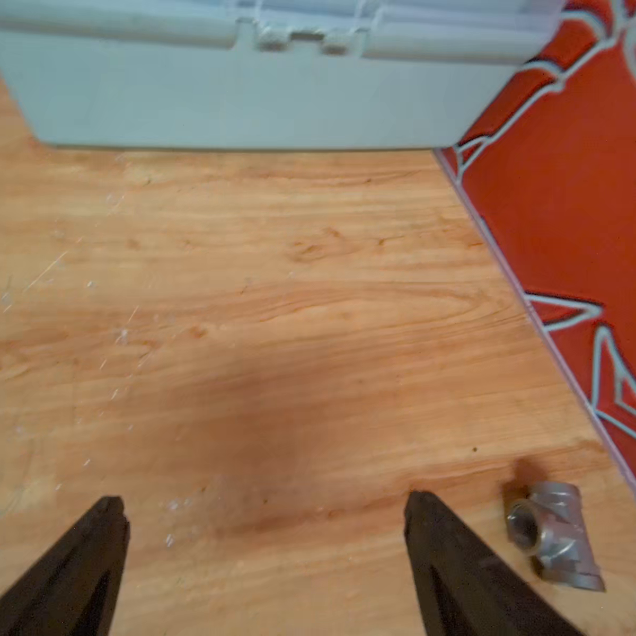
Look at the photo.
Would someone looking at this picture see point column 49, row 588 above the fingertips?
No.
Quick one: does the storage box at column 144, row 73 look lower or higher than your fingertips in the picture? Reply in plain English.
In the picture, the storage box at column 144, row 73 appears higher than the fingertips.
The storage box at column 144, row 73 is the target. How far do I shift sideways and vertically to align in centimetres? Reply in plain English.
8.6 centimetres left and 11.4 centimetres up in the gripper's own frame.
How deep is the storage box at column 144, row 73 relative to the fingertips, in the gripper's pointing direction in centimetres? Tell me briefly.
About 22.4 centimetres, forward only.
